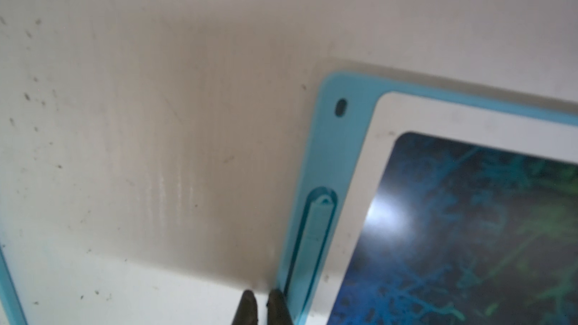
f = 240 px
Measured left/right from the fingertips, the blue stylus near (x=314, y=229) sits 1.8 cm to the right.
The gripper's vertical error to the blue stylus near (x=314, y=229), expressed in its own frame, is 3.0 cm up.
The along-axis distance from the fingertips to the blue stylus near (x=314, y=229) works out to 0.5 cm.
